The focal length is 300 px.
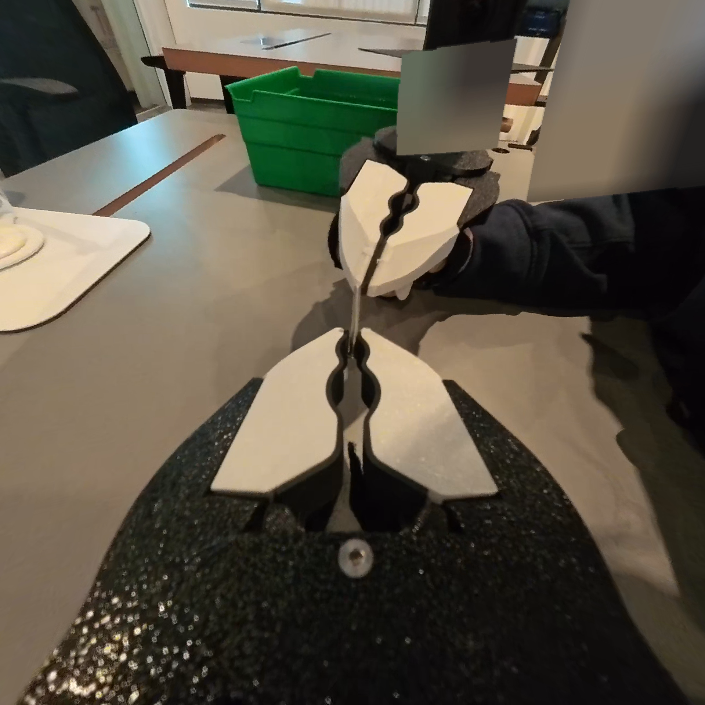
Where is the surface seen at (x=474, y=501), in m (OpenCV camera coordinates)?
(0.026, 0.032, 0.063)

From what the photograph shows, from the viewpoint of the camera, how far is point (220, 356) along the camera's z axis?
21.0 centimetres

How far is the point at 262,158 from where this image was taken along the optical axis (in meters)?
0.375

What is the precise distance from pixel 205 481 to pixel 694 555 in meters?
0.229

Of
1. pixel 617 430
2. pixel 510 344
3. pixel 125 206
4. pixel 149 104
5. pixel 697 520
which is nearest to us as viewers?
pixel 697 520

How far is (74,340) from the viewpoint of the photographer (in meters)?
0.212

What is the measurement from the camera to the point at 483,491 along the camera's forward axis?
2.52 inches

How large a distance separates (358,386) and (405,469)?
13.3cm

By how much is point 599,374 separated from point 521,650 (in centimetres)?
24.3

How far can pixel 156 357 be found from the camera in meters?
0.206

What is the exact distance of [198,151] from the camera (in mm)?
483

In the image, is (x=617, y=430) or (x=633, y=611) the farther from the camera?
(x=617, y=430)

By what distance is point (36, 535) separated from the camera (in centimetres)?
13.6

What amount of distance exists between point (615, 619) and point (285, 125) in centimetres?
43.4

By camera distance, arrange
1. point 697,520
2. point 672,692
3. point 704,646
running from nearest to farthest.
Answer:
point 672,692 < point 704,646 < point 697,520

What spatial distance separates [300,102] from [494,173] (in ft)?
0.834

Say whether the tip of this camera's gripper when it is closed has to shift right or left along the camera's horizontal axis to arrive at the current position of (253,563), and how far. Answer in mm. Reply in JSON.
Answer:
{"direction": "left", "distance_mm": 17}

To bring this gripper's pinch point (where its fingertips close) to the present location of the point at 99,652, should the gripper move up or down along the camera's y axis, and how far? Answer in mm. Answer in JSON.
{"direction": "down", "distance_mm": 51}

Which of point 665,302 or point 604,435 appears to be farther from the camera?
point 665,302

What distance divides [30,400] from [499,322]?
334mm

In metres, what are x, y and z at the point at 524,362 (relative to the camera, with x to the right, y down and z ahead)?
(0.130, 0.008, 0.224)

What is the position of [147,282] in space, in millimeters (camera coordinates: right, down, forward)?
(-179, -62, 259)

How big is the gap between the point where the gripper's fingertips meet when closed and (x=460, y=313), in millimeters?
150

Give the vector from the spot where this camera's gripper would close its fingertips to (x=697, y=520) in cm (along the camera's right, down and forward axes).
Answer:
(18.3, 9.8, 1.3)

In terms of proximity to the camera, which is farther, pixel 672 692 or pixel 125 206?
pixel 125 206

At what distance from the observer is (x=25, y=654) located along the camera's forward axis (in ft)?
0.366

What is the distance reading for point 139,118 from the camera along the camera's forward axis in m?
2.989
